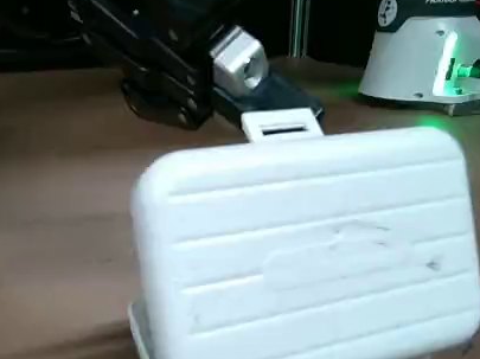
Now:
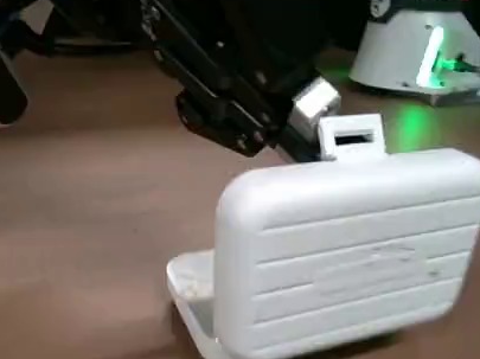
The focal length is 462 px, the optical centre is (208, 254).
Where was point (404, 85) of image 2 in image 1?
[418, 96]
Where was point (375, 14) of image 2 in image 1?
[382, 24]
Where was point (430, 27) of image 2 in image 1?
[443, 33]
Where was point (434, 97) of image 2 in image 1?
[451, 106]
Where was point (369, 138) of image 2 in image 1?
moved
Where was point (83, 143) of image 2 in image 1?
[68, 168]
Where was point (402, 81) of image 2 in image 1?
[415, 91]
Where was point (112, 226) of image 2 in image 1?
[81, 256]
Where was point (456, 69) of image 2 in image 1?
[473, 75]
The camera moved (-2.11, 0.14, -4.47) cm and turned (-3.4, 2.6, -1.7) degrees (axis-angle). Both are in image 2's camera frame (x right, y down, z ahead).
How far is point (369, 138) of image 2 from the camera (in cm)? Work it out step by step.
Match in image 1: it moved, so can't triangulate
Depth by eye ≈ 16.4 cm
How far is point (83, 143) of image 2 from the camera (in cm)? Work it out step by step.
Match in image 1: (68, 168)
Lens distortion: small
Without the rotation = (68, 168) rotated by (3.4, -2.6, 1.7) degrees = (46, 133)
Parallax in x = 46 - 83 = -37 px
Pixels from centre = 46 - 208 = -162 px
Depth = (focal length * move right - pixels from centre * move ahead) / parallax = (462 * (-2.11) - (-162) * (-4.47)) / (-37) = (-974.82 - 724.14) / (-37) = -1698.96 / (-37) = 45.9 cm
